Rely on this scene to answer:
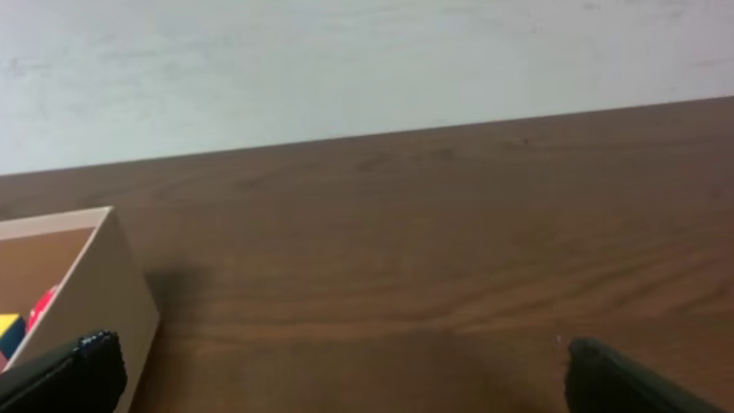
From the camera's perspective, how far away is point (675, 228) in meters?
0.398

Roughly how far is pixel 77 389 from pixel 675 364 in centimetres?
31.8

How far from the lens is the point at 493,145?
55.6 cm

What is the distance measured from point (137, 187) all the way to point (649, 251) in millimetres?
528

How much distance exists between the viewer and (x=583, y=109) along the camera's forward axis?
0.611 m

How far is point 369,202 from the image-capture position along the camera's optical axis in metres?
0.477

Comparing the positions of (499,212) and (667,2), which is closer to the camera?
(499,212)

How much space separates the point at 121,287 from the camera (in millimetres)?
300

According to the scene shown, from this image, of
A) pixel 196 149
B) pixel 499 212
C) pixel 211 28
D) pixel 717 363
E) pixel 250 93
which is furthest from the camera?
pixel 196 149

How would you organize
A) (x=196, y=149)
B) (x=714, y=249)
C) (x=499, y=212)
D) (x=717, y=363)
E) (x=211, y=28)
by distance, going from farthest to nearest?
1. (x=196, y=149)
2. (x=211, y=28)
3. (x=499, y=212)
4. (x=714, y=249)
5. (x=717, y=363)

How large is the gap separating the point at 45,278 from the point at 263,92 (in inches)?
13.35

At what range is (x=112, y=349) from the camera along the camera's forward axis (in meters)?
0.093

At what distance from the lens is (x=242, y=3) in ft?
1.718

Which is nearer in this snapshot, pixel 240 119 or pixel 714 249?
pixel 714 249

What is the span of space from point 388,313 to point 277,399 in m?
0.098

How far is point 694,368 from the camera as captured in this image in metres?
0.286

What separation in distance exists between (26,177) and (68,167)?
0.056m

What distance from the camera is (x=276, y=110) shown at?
59.4 centimetres

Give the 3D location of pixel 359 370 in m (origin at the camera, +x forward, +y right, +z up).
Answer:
(0.304, -0.006, -0.105)

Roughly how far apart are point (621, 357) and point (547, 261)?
0.311 meters

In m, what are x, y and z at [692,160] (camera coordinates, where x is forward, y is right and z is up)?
(0.488, 0.325, 0.047)

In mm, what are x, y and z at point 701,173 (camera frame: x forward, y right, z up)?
(465, 318, 32)

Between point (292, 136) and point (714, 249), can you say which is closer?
point (714, 249)
